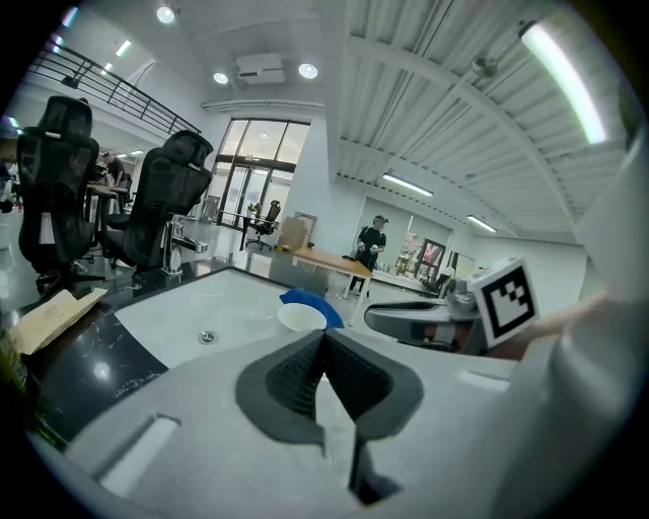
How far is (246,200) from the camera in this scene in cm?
463.3

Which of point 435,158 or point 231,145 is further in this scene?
point 231,145

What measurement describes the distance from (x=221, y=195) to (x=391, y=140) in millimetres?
5305

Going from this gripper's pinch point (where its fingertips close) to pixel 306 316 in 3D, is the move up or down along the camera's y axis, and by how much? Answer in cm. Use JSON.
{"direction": "down", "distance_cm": 5.2}

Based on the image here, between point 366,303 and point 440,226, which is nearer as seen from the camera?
point 366,303

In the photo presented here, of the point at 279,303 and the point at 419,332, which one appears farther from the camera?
the point at 279,303

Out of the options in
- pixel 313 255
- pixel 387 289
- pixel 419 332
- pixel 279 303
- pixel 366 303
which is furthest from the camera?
pixel 387 289

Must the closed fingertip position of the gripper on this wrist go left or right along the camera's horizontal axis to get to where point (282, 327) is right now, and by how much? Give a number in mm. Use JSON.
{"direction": "left", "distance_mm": 68}

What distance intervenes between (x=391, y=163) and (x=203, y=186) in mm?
3159

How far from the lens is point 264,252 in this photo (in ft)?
11.123

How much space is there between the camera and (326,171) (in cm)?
420.7

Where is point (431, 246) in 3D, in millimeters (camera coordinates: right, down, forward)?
(3645, -345, 4594)

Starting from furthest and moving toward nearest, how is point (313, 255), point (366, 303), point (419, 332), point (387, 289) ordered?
point (387, 289) > point (366, 303) > point (313, 255) > point (419, 332)

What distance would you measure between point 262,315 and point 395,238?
4908 mm

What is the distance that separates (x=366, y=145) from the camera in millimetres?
2484

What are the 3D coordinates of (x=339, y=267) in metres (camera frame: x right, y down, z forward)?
(0.184, 0.127, 1.896)

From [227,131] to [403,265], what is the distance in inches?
306.71

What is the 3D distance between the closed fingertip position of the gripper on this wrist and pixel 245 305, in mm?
435

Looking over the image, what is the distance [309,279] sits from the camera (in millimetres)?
700

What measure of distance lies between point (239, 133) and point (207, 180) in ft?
18.395

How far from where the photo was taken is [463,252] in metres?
4.489

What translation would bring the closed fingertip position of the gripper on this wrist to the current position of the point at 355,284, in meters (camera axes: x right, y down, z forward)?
(0.635, 0.518, 3.004)

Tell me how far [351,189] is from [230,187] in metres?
4.045

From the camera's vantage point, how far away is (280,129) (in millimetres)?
4203

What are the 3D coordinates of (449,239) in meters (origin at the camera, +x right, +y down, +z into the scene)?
(4.415, -0.608, 4.501)

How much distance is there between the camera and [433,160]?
218.8 centimetres

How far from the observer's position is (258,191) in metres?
4.599
